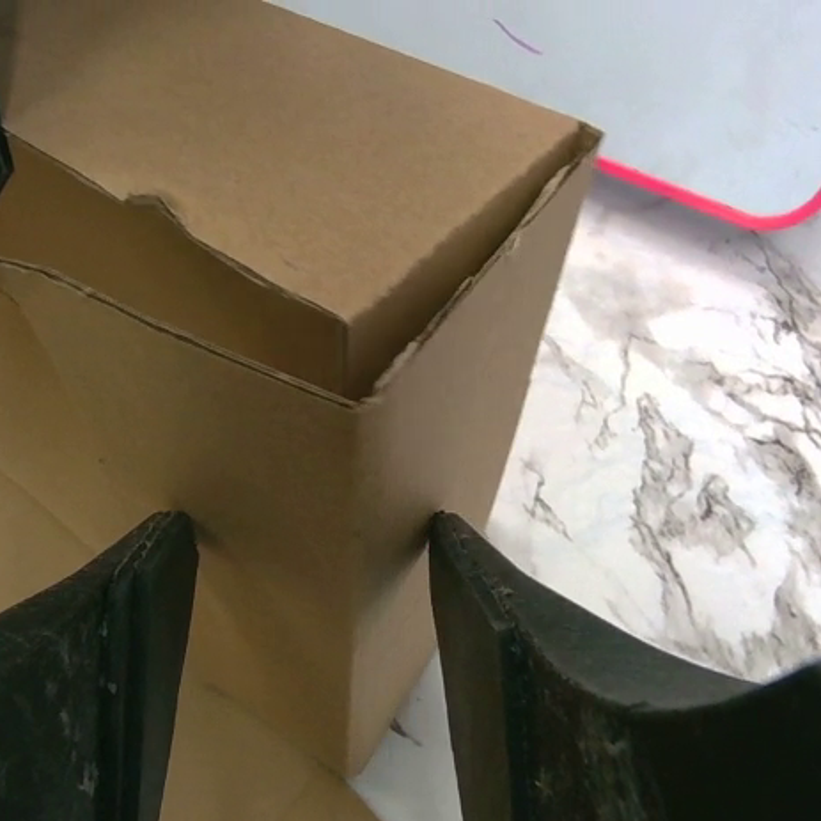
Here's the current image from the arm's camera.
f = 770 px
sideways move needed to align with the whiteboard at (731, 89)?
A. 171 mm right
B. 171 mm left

A.

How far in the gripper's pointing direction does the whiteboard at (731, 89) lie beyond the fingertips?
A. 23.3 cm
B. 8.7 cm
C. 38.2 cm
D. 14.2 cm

A.

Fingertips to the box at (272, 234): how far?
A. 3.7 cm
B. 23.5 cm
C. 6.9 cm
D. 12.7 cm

C.

